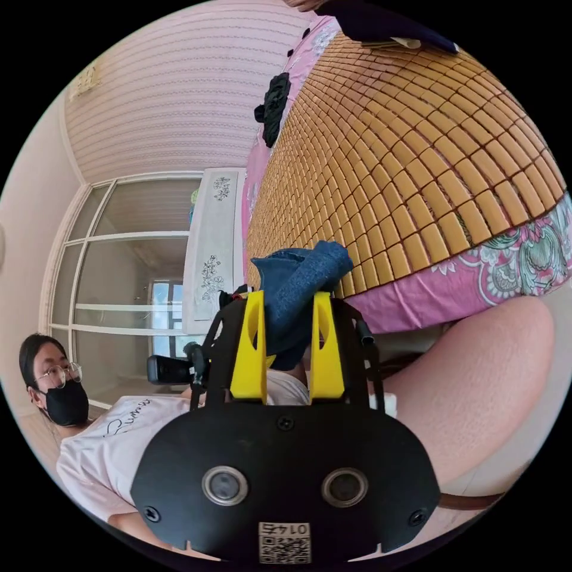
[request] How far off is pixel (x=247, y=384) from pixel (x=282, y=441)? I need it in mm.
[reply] 28 millimetres
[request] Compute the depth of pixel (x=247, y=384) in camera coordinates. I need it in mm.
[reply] 62 millimetres
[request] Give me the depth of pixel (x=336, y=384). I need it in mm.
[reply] 61 millimetres
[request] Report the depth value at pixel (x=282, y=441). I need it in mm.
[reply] 39 millimetres
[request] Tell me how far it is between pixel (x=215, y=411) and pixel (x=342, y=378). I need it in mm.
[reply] 51 millimetres
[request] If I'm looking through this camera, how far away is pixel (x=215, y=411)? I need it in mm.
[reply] 46 millimetres
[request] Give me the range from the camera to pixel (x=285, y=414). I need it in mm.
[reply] 47 millimetres
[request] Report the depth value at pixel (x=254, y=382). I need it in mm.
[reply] 63 millimetres
